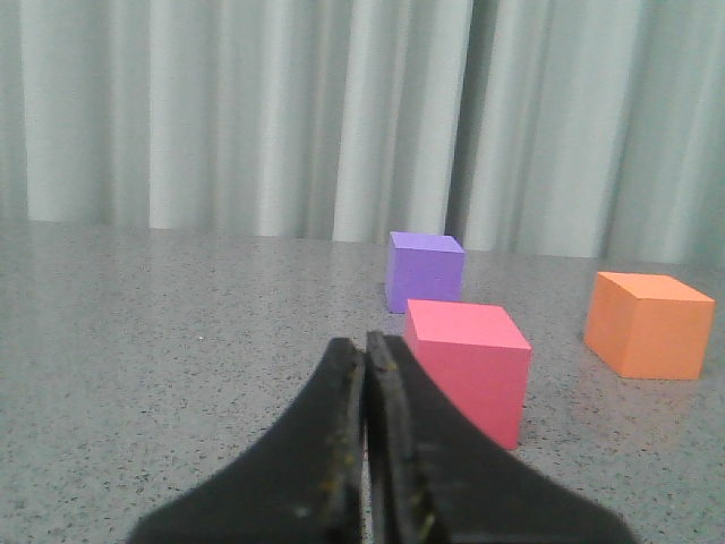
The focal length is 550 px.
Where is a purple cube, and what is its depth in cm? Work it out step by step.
Pixel: (424, 261)
Endpoints: (387, 271), (461, 277)
Span in the image = √((461 − 387)² + (277 − 271)²) = 74 px
True span ≈ 6.4 cm
Depth = focal length × true span / span in the image = 550 × 6.4 / 74 = 47.6 cm
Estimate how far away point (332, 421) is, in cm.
8.2
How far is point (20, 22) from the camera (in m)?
0.634
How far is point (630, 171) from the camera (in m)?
0.764
